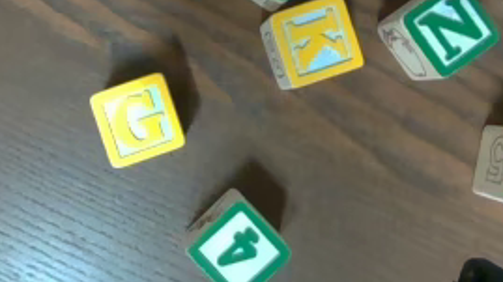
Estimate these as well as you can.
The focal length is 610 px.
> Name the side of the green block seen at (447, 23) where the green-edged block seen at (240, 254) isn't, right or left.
right
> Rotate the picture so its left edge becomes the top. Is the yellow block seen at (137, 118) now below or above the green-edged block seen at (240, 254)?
above
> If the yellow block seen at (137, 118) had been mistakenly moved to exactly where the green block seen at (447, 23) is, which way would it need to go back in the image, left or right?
left
